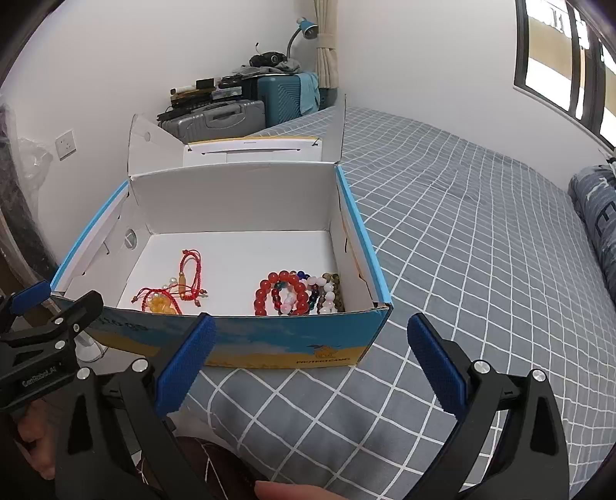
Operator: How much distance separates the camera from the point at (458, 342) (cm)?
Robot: 24.0
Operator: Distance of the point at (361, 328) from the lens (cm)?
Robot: 16.7
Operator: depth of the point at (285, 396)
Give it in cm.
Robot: 19.8
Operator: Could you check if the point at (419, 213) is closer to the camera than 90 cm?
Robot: Yes.
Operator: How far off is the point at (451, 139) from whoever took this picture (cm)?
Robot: 89.6
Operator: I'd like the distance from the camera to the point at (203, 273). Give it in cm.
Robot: 30.9
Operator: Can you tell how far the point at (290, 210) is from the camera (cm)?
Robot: 35.9
